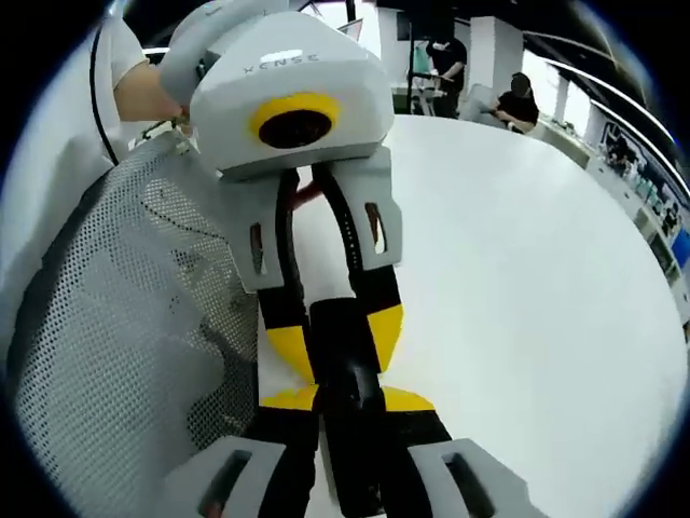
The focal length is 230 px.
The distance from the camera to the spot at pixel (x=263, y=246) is 4.5 inches.
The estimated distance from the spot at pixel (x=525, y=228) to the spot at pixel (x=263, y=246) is 12.2 inches.
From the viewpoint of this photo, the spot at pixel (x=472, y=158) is 14.2 inches away.
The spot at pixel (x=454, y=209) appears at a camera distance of 9.9 inches.
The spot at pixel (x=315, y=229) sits 9.4 inches from the camera.
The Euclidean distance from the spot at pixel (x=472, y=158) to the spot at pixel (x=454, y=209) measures 8.9 inches.
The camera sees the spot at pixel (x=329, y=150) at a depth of 3.4 inches.
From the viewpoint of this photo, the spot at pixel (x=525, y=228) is 9.0 inches away.
